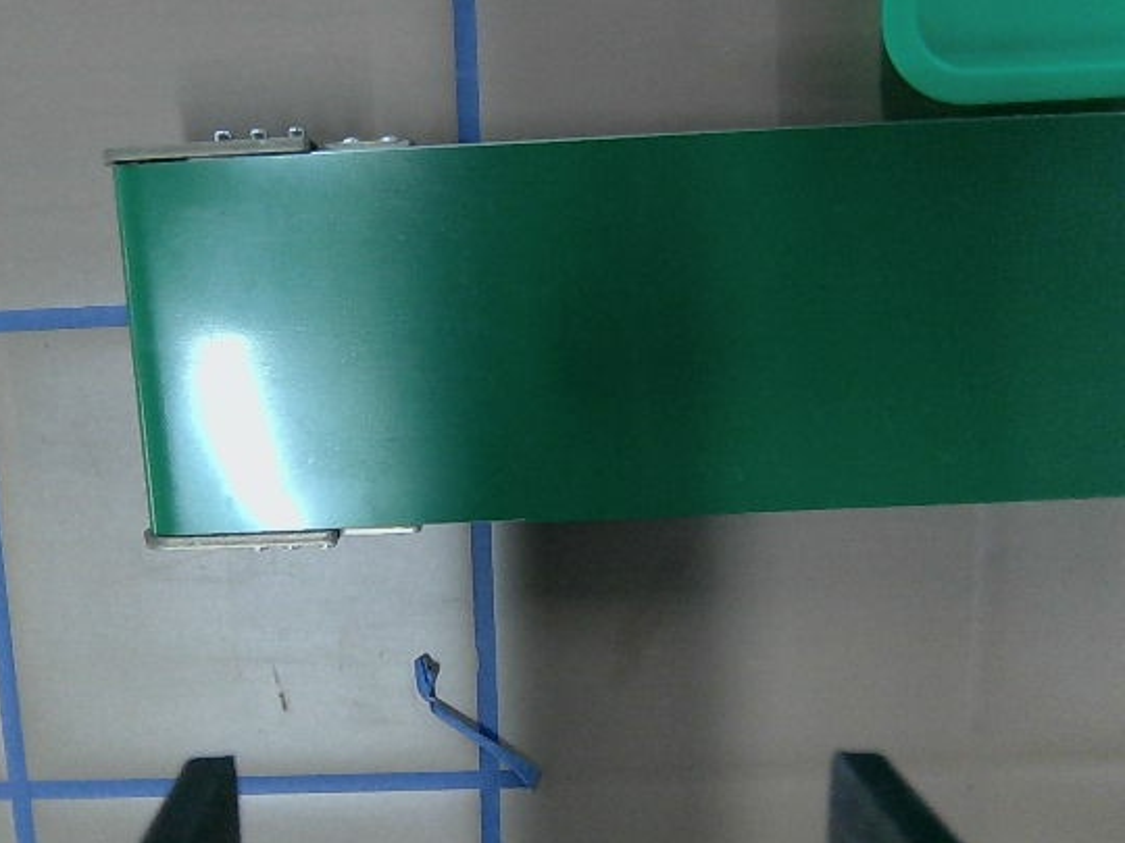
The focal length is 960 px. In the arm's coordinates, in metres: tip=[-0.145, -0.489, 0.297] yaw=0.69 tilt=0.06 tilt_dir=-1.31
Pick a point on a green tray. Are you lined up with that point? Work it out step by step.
Green tray: at (1003, 3)
Where the gripper would land: (508, 471)
Gap right in the image: about 0.220 m
Gap up in the image: about 0.193 m
Image right, in the arm's axes = (cos(yaw), sin(yaw)) = (cos(0.69), sin(0.69)) = (0.771, 0.637)
Image up, in the arm's axes = (-sin(yaw), cos(yaw)) = (-0.637, 0.771)
Move = gap right * image right + gap up * image up = 0.220 * (0.771, 0.637) + 0.193 * (-0.637, 0.771) = (0.047, 0.289) m
Target = tip + move = (-0.145, -0.489) + (0.047, 0.289) = (-0.098, -0.200) m
Distance to move = sqrt(0.047^2 + 0.289^2) = 0.293 m
Lined up (within 0.02 m)? 0.293 >= 0.02, so no
